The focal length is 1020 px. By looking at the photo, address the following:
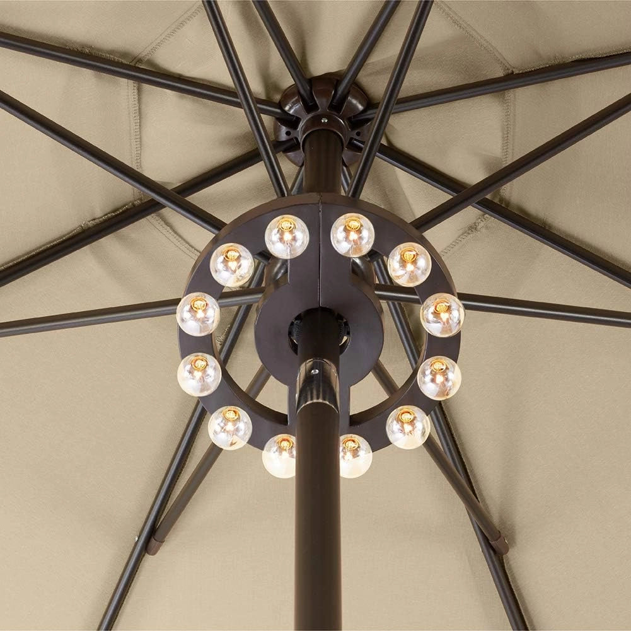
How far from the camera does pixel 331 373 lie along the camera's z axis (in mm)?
3104

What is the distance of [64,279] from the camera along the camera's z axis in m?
4.49

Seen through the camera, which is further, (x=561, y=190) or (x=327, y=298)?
(x=561, y=190)

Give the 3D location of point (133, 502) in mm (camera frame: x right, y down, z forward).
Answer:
(-852, 876, 4770)

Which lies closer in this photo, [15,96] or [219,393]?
[219,393]

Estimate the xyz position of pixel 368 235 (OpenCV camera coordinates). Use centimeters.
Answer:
(16, -25, 313)

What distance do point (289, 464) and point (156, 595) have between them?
1.80 metres

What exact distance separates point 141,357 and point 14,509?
91 centimetres

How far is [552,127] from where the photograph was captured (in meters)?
4.35

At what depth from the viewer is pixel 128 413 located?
4.70 metres

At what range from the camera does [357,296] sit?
10.8 ft

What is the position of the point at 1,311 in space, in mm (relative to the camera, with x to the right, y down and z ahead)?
(-1377, -19, 4457)

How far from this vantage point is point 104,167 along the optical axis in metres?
3.80

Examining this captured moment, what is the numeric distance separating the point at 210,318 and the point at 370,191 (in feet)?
5.24

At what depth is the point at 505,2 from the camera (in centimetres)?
408

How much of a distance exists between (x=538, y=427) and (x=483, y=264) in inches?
31.2

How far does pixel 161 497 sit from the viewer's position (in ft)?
14.7

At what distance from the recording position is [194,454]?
15.7 ft

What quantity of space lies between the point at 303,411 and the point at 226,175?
1775mm

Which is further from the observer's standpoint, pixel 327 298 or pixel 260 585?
pixel 260 585

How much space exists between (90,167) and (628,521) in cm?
286
